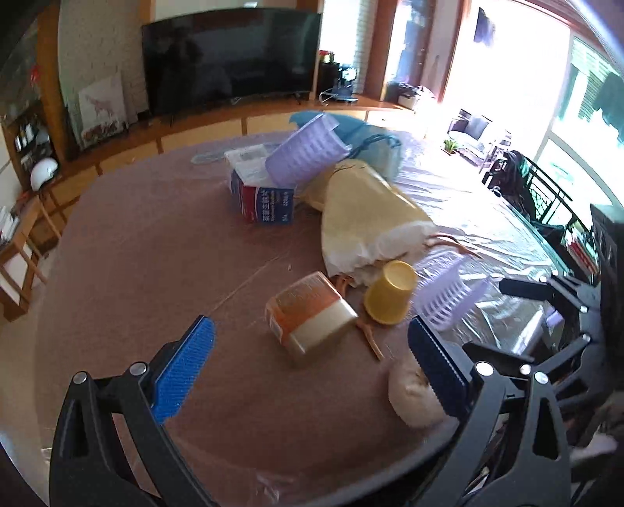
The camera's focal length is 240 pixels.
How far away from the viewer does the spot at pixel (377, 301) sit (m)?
0.154 metres
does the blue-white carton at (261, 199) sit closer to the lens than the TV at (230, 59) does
yes
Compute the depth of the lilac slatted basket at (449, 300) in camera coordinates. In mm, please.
181 millimetres
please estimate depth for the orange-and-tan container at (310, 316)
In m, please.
0.124 metres
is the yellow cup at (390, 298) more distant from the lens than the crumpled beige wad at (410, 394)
yes
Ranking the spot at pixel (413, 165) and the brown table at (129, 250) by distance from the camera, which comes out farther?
the spot at pixel (413, 165)
